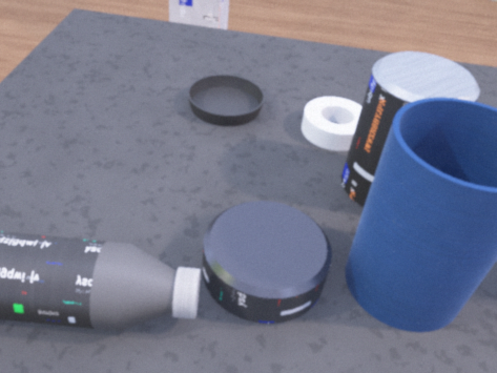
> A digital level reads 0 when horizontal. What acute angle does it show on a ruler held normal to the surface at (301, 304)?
0°
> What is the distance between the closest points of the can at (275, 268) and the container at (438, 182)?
0.6 inches
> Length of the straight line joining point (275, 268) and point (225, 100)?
9.7 inches
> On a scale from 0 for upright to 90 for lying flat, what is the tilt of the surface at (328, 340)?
90°
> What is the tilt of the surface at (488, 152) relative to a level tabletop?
90°
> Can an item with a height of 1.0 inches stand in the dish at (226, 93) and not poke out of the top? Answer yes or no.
no
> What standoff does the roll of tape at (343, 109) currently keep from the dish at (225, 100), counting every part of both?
1.6 inches
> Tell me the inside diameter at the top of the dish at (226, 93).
2.9 inches
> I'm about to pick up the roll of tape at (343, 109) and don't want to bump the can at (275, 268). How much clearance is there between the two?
4.8 inches
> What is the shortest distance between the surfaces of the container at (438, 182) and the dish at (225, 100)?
6.7 inches
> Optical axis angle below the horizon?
41°
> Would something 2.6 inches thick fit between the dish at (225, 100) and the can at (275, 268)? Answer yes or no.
yes
